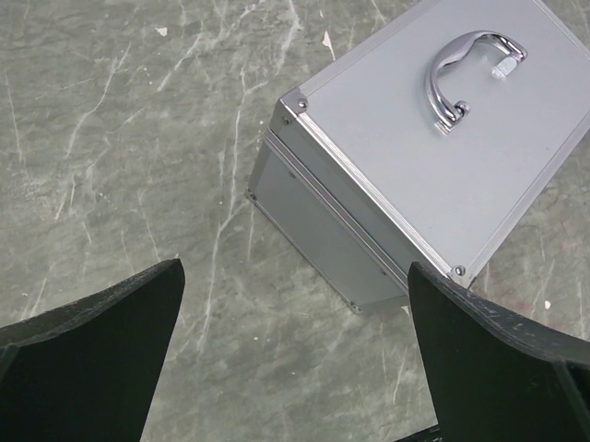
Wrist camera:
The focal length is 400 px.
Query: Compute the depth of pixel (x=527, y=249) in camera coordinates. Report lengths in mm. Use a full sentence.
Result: The distance between the lens and pixel (x=527, y=249) is 442 mm.
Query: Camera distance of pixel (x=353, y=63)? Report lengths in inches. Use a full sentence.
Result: The distance from the camera to pixel (x=353, y=63) is 9.9 in.
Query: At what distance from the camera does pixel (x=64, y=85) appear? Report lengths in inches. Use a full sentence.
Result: Along the camera's viewing axis, pixel (x=64, y=85) is 14.5 in out.
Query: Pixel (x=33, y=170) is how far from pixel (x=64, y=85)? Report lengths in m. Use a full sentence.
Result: The direct distance between pixel (x=64, y=85) and pixel (x=33, y=170) works out to 0.086 m.
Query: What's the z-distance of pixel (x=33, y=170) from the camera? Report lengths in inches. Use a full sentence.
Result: Looking through the camera, pixel (x=33, y=170) is about 13.4 in away.
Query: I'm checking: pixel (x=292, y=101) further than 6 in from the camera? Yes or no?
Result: yes
